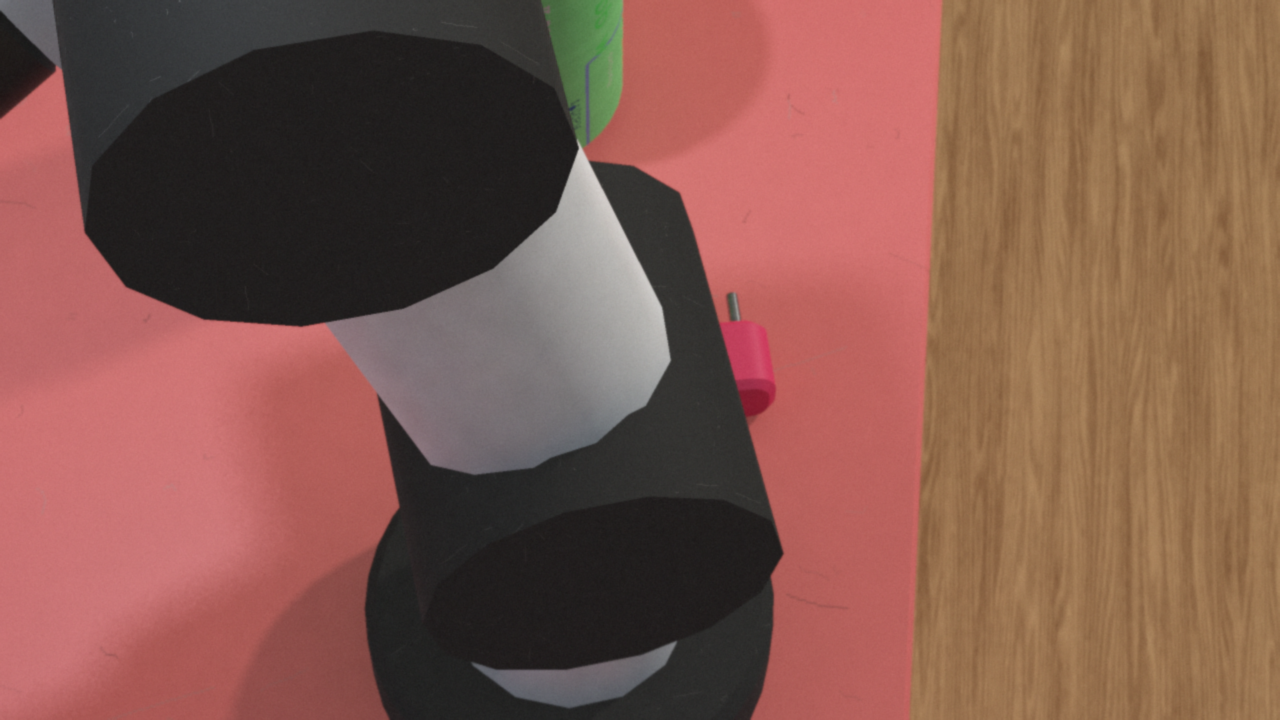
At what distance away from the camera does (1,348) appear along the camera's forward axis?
940 millimetres

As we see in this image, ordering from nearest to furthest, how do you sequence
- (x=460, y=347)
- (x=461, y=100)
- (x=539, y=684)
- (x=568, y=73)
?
(x=461, y=100) → (x=460, y=347) → (x=539, y=684) → (x=568, y=73)

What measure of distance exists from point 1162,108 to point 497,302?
1.557 m

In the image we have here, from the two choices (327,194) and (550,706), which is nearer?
(327,194)

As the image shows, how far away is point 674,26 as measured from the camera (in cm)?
101.6

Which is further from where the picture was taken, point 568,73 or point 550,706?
point 568,73

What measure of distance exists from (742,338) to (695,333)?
0.613 ft

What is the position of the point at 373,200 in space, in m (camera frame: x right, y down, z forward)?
(-0.055, -0.033, 0.544)

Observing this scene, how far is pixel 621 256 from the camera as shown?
0.672 m

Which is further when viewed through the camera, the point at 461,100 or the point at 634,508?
the point at 634,508

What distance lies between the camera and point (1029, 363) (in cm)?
197.9

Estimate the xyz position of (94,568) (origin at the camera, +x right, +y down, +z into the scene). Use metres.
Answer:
(-0.185, 0.071, 0.896)

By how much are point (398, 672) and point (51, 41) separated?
0.276m

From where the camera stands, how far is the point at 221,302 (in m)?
0.563

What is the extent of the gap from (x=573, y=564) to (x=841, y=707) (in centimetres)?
19.4

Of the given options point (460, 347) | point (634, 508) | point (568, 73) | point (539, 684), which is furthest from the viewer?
point (568, 73)

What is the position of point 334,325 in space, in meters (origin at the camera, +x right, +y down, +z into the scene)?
(-0.074, -0.008, 0.638)

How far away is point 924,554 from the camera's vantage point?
189.7 cm

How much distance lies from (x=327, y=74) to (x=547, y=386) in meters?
0.172

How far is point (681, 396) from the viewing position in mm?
709

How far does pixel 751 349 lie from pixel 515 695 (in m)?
0.157

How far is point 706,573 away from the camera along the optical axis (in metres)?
0.732

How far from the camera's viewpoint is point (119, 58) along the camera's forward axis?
0.512 metres
